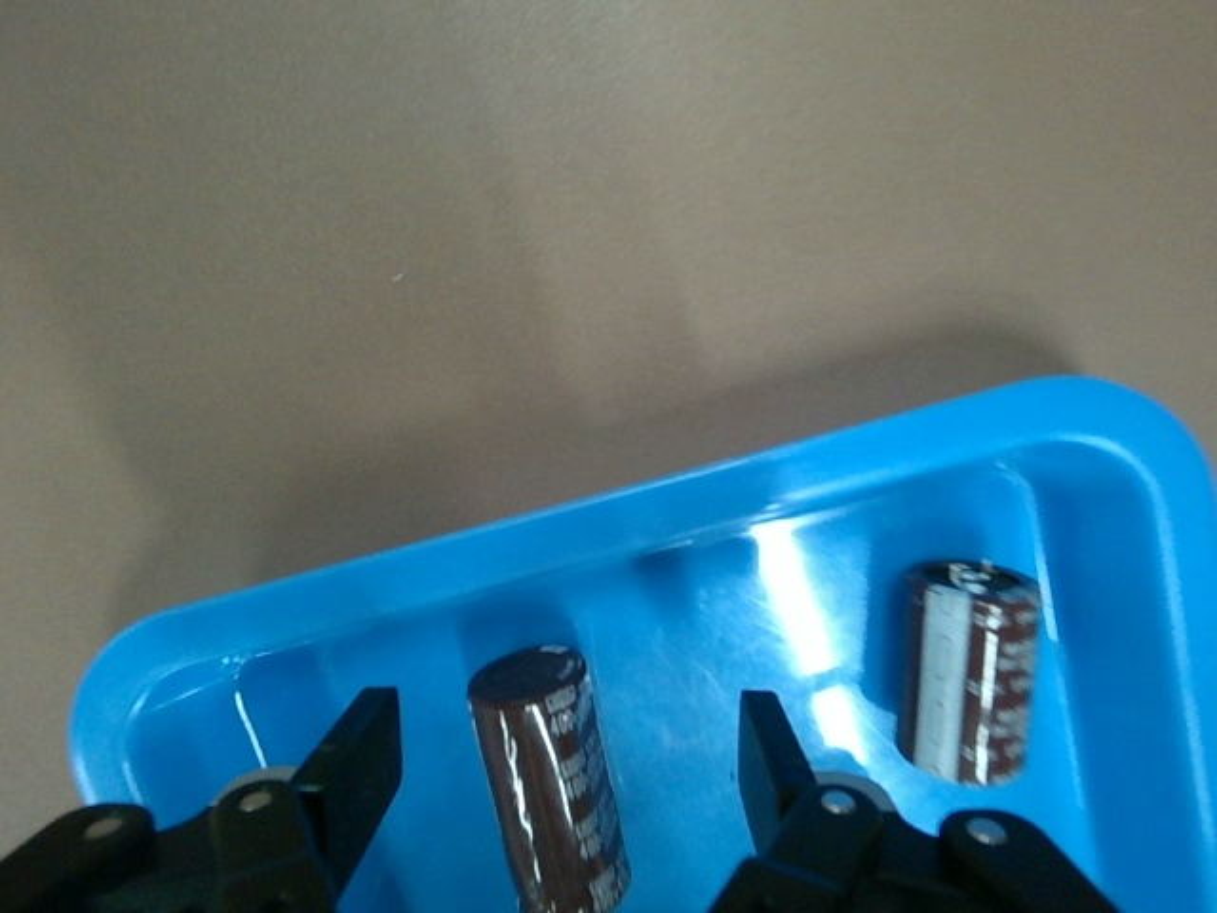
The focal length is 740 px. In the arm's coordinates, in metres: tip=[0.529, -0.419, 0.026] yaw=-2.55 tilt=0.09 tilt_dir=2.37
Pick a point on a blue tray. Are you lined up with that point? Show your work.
Blue tray: at (704, 584)
Going straight down, the gripper lands at: (569, 730)
Gap right in the image ≈ 0.034 m
Gap up in the image ≈ 0.026 m
Image right, in the arm's axes = (cos(yaw), sin(yaw)) = (cos(-2.55), sin(-2.55)) = (-0.830, -0.558)
Image up, in the arm's axes = (-sin(yaw), cos(yaw)) = (0.558, -0.830)
Move = gap right · image right + gap up · image up = 0.034 · (-0.830, -0.558) + 0.026 · (0.558, -0.830) = (-0.014, -0.041) m
New position = tip + move = (0.529, -0.419) + (-0.014, -0.041) = (0.515, -0.460) m
Length of the move = √((-0.014)² + (-0.041)²) = 0.043 m
Lined up (within 0.02 m)? 0.043 ≥ 0.02, so no
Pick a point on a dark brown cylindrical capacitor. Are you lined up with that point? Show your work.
Dark brown cylindrical capacitor: at (529, 699)
Going straight down, the gripper lands at: (569, 730)
Gap right in the image ≈ -0.008 m
Gap up in the image ≈ 0.009 m
Image right, in the arm's axes = (cos(yaw), sin(yaw)) = (cos(-2.55), sin(-2.55)) = (-0.830, -0.558)
Image up, in the arm's axes = (-sin(yaw), cos(yaw)) = (0.558, -0.830)
Move = gap right · image right + gap up · image up = -0.008 · (-0.830, -0.558) + 0.009 · (0.558, -0.830) = (0.012, -0.003) m
New position = tip + move = (0.529, -0.419) + (0.012, -0.003) = (0.541, -0.422) m
Length of the move = √(0.012² + (-0.003)²) = 0.012 m
Lined up (within 0.02 m)? 0.012 < 0.02, so yes
